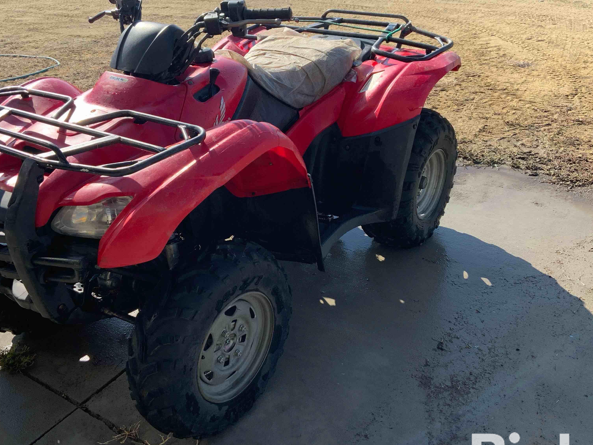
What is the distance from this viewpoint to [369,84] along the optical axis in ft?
12.0

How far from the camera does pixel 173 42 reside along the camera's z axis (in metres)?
2.72

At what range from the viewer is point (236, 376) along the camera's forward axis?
2.93 m

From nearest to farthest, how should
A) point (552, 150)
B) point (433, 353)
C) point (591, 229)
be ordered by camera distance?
point (433, 353), point (591, 229), point (552, 150)

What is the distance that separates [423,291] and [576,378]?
3.12ft

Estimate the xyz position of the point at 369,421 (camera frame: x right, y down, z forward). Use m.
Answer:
(0.32, 0.89, 2.91)

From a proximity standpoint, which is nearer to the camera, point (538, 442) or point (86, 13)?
point (538, 442)

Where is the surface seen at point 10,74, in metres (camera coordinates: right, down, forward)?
(-3.40, -1.76, 7.48)

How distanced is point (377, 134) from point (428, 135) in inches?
19.3

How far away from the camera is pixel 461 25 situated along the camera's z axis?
29.9 ft

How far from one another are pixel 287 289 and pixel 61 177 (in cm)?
112

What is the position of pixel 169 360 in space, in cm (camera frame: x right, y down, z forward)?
(-48, 52, 244)

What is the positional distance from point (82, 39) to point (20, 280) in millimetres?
7530

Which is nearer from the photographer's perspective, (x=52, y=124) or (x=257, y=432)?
(x=52, y=124)

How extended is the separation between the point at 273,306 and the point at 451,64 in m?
2.00

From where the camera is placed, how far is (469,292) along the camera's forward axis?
3.82 metres

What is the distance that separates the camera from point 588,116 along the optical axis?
20.1 ft

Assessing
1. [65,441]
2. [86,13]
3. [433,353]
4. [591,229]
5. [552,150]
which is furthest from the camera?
[86,13]

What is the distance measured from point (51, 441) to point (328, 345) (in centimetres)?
140

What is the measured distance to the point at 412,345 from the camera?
338cm

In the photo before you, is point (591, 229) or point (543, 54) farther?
point (543, 54)

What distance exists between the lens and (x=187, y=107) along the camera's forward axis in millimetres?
2822

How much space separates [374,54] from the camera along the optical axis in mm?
3923
